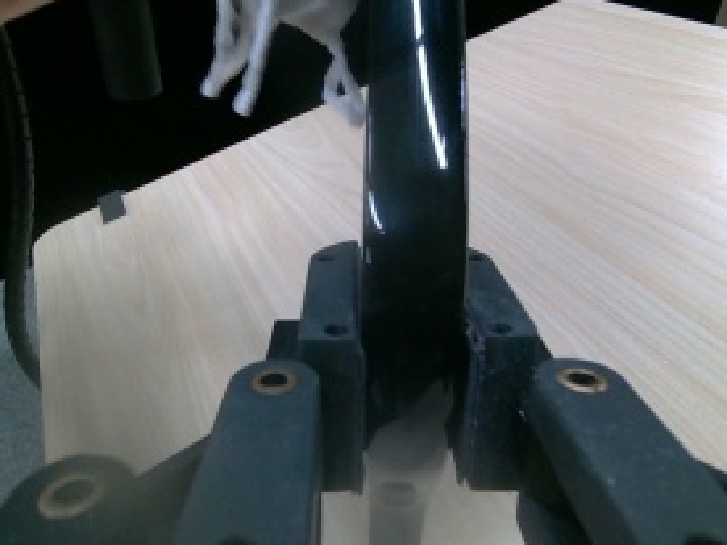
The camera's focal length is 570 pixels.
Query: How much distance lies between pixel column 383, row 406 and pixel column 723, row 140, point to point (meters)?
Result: about 0.392 metres
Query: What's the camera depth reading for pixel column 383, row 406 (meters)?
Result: about 0.086 metres
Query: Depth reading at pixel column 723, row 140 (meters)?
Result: about 0.382 metres
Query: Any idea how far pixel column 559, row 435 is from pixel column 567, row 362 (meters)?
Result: about 0.013 metres
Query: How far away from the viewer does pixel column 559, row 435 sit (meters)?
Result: about 0.066 metres
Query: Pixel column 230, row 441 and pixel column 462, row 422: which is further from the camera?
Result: pixel column 462, row 422
